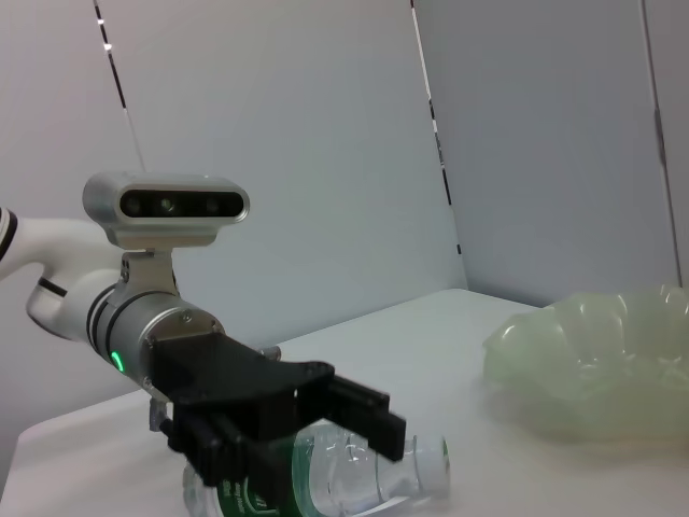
**Question:** how about the fruit plate near (603, 366), is it farther than 33 centimeters from the camera
True or false?
**Answer:** true

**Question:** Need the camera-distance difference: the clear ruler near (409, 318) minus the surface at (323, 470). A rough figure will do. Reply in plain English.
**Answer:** I can't tell, because I don't see any clear ruler.

